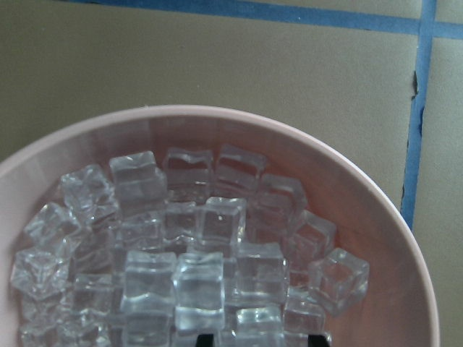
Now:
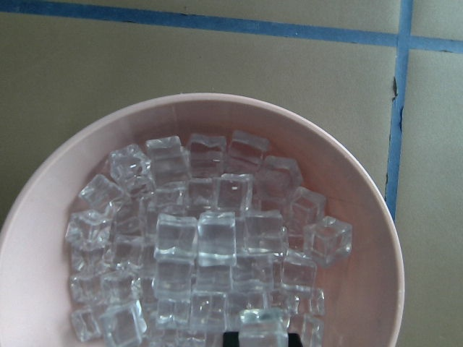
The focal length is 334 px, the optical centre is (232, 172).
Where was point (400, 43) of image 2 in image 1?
[422, 30]
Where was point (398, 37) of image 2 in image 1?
[420, 22]
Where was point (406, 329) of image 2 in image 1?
out of view
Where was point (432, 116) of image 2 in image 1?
[457, 117]
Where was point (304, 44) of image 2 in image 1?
[308, 31]
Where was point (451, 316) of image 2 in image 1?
out of view
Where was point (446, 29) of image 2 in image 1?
out of view
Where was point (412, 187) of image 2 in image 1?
[432, 201]
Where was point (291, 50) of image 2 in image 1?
[292, 39]
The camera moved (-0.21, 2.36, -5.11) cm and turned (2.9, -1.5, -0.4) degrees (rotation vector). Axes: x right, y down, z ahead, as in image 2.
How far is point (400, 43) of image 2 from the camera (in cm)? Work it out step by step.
Match in image 1: (422, 30)
Lens distortion: small
Corrected for the turn = (422, 30) rotated by (-2.9, 1.5, 0.4) degrees = (431, 49)
Shift in x = 431 - 400 = 31 px
Pixels from centre = 431 - 232 = 199 px
Depth = (focal length * move right - pixels from centre * move ahead) / shift = (334 * (-0.21) - 199 * (-5.11)) / 31 = (-70.14 - (-1016.89)) / 31 = 946.75 / 31 = 30.5 cm
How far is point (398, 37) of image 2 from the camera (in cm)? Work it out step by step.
Match in image 1: (420, 22)
Lens distortion: small
Corrected for the turn = (420, 22) rotated by (-2.9, 1.5, 0.4) degrees = (429, 41)
Shift in x = 429 - 398 = 31 px
Pixels from centre = 429 - 232 = 197 px
Depth = (focal length * move right - pixels from centre * move ahead) / shift = (334 * (-0.21) - 197 * (-5.11)) / 31 = (-70.14 - (-1006.67)) / 31 = 936.53 / 31 = 30.2 cm
